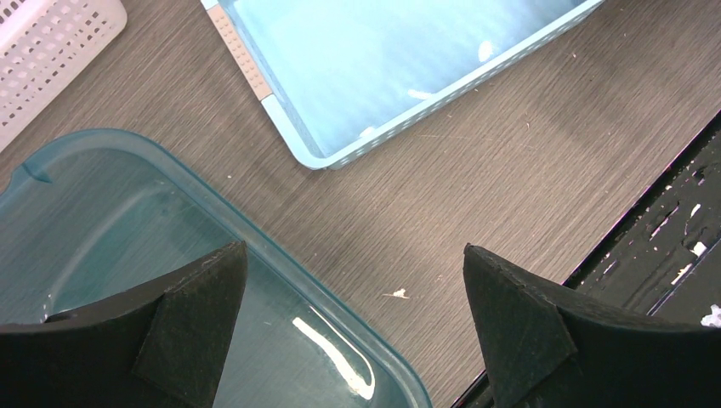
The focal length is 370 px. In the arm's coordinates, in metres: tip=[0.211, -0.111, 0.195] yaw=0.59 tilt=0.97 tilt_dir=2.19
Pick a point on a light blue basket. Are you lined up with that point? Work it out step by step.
Light blue basket: at (354, 65)
Where the gripper would land if lowered straight down: (368, 246)
Gap right in the image: about -0.012 m
Gap up in the image: about 0.165 m
Image right, in the arm's axes = (cos(yaw), sin(yaw)) = (cos(0.59), sin(0.59)) = (0.831, 0.556)
Image up, in the arm's axes = (-sin(yaw), cos(yaw)) = (-0.556, 0.831)
Move = gap right * image right + gap up * image up = -0.012 * (0.831, 0.556) + 0.165 * (-0.556, 0.831) = (-0.102, 0.130) m
New position = tip + move = (0.211, -0.111) + (-0.102, 0.130) = (0.109, 0.019) m
Distance to move = sqrt((-0.102)^2 + 0.130^2) = 0.165 m
Lined up (within 0.02 m)? 0.165 >= 0.02, so no
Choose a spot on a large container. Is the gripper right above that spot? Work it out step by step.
Large container: at (111, 214)
Where the gripper would land if lowered straight down: (368, 246)
Gap right in the image: about -0.240 m
Gap up in the image: about 0.030 m
Image right, in the arm's axes = (cos(yaw), sin(yaw)) = (cos(0.59), sin(0.59)) = (0.831, 0.556)
Image up, in the arm's axes = (-sin(yaw), cos(yaw)) = (-0.556, 0.831)
Move = gap right * image right + gap up * image up = -0.240 * (0.831, 0.556) + 0.030 * (-0.556, 0.831) = (-0.216, -0.109) m
New position = tip + move = (0.211, -0.111) + (-0.216, -0.109) = (-0.005, -0.220) m
Distance to move = sqrt((-0.216)^2 + (-0.109)^2) = 0.242 m
Lined up (within 0.02 m)? 0.242 >= 0.02, so no
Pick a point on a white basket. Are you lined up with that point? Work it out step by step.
White basket: at (56, 31)
Where the gripper would land if lowered straight down: (368, 246)
Gap right in the image: about -0.239 m
Gap up in the image: about 0.166 m
Image right, in the arm's axes = (cos(yaw), sin(yaw)) = (cos(0.59), sin(0.59)) = (0.831, 0.556)
Image up, in the arm's axes = (-sin(yaw), cos(yaw)) = (-0.556, 0.831)
Move = gap right * image right + gap up * image up = -0.239 * (0.831, 0.556) + 0.166 * (-0.556, 0.831) = (-0.291, 0.005) m
New position = tip + move = (0.211, -0.111) + (-0.291, 0.005) = (-0.080, -0.106) m
Distance to move = sqrt((-0.291)^2 + 0.005^2) = 0.291 m
Lined up (within 0.02 m)? 0.291 >= 0.02, so no
